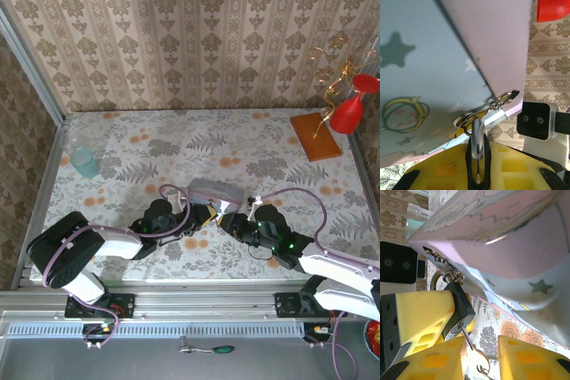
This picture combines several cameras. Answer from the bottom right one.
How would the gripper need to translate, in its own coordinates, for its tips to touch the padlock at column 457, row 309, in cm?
left: 1.5 cm, up: 1.7 cm, forward: 1.2 cm
